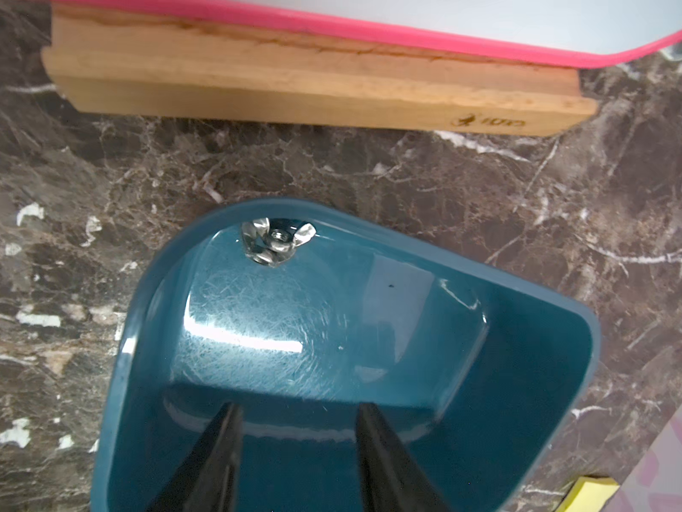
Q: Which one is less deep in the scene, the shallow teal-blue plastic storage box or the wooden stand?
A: Between the wooden stand and the shallow teal-blue plastic storage box, the nearer to the camera turns out to be the wooden stand.
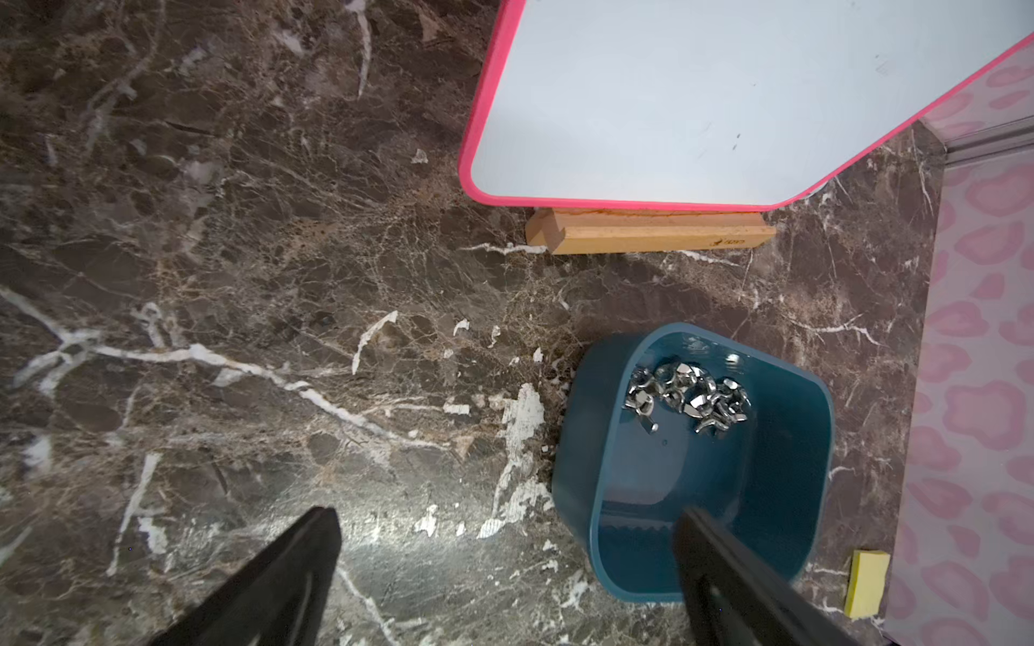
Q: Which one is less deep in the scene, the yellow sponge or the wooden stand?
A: Between the wooden stand and the yellow sponge, the nearer to the camera turns out to be the wooden stand.
